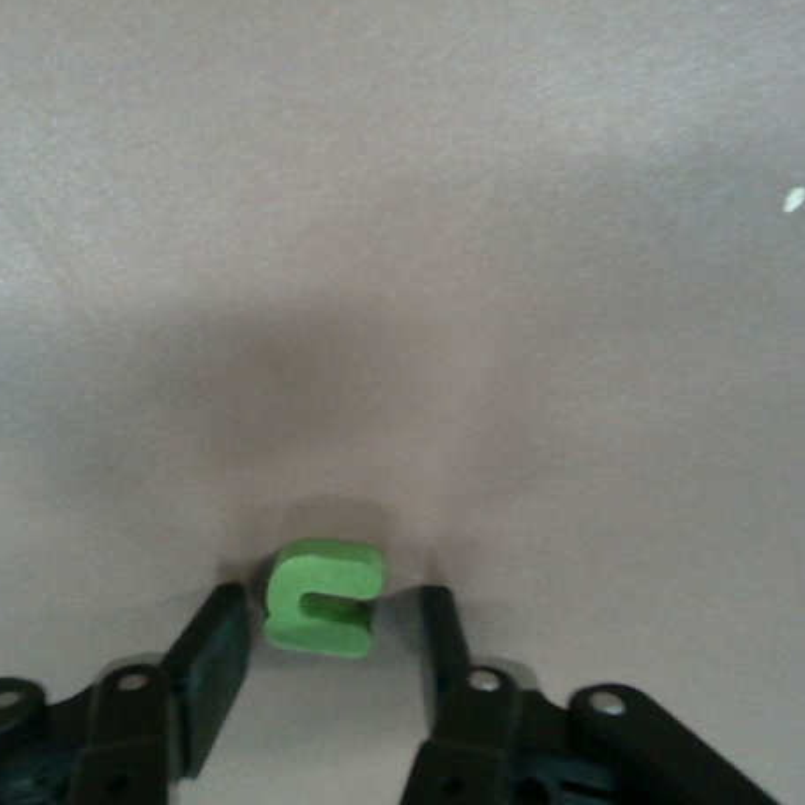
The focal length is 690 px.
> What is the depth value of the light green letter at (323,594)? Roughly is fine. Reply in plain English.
About 152 mm.
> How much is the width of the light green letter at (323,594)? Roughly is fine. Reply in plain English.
Looks like 25 mm.
